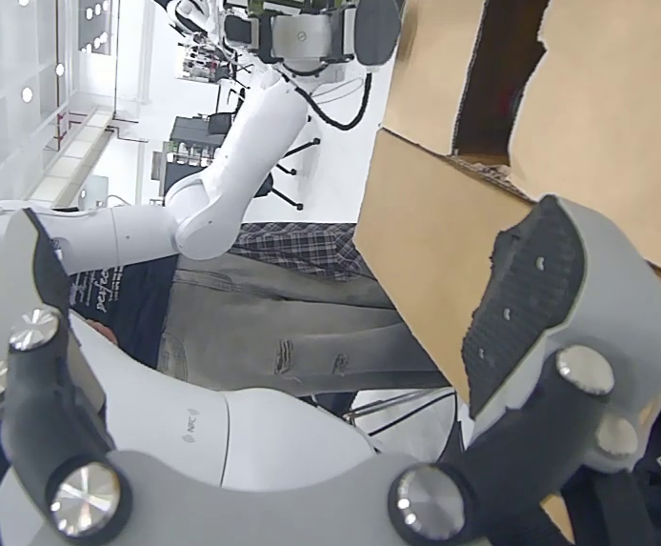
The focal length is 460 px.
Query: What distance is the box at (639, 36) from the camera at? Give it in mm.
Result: Roughly 170 mm.
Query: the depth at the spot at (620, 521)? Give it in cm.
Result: Depth: 8.3 cm.
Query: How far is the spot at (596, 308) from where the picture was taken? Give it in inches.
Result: Looks like 3.1 in.
